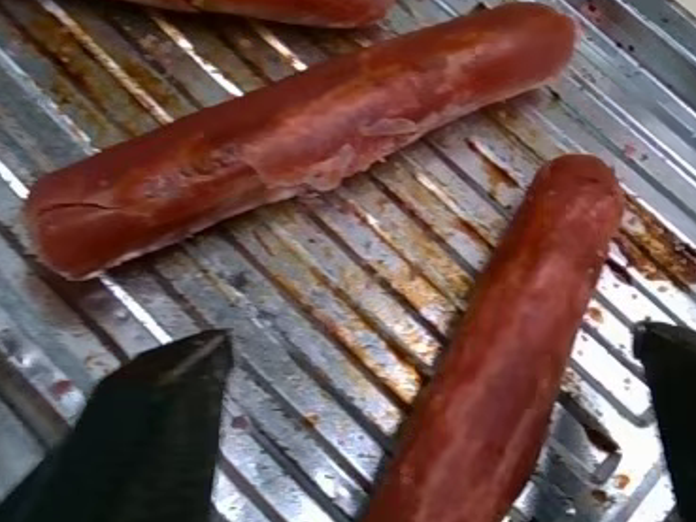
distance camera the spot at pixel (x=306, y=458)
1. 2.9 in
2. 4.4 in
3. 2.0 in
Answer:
2.
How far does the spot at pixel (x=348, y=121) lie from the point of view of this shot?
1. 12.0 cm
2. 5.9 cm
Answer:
1.
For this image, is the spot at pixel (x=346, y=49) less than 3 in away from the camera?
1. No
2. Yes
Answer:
1.
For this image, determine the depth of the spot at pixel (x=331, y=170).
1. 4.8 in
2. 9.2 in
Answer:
1.
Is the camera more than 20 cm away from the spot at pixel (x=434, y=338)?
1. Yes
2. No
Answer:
2.
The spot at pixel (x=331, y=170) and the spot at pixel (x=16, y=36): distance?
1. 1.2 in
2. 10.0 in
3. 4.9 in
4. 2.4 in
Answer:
4.
